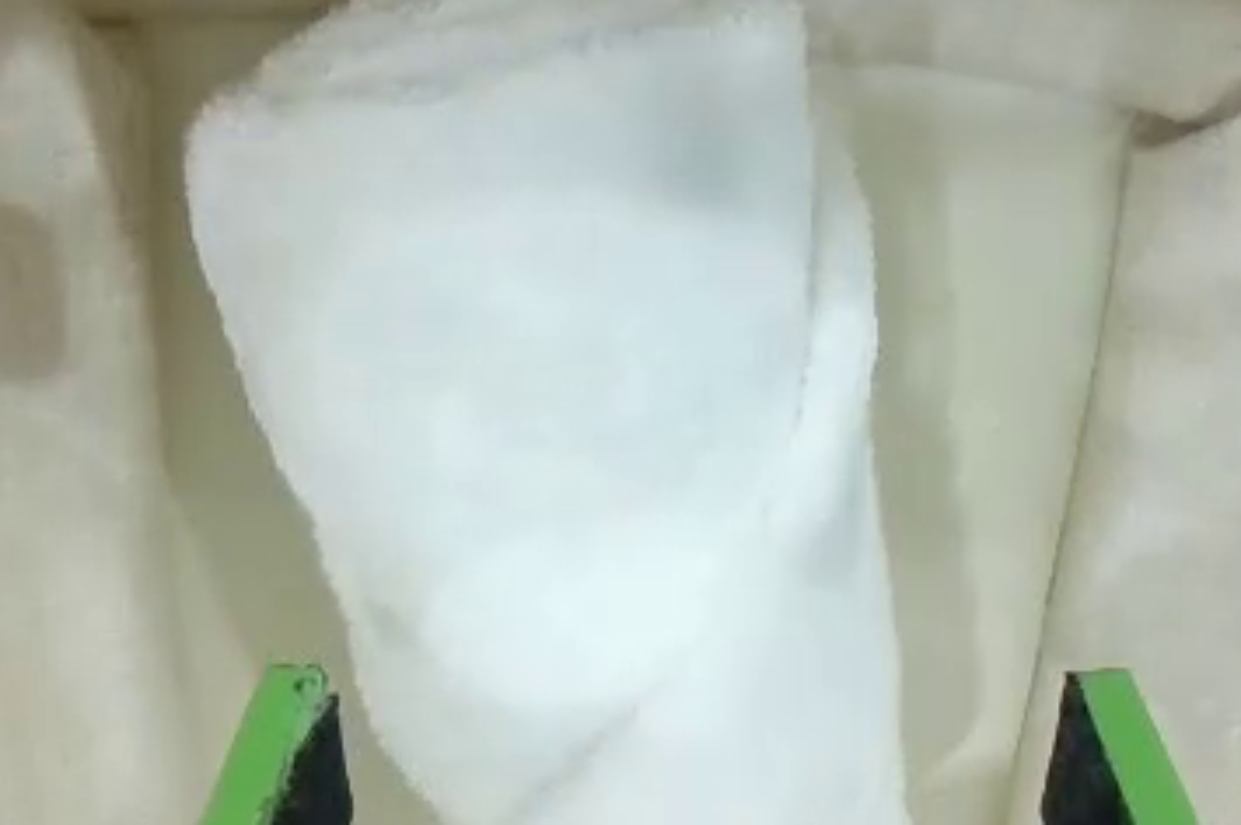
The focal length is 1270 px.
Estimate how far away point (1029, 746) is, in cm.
27.5
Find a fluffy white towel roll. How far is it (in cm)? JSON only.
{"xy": [599, 578], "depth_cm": 14.2}
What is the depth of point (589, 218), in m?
0.130
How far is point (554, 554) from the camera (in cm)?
14.0
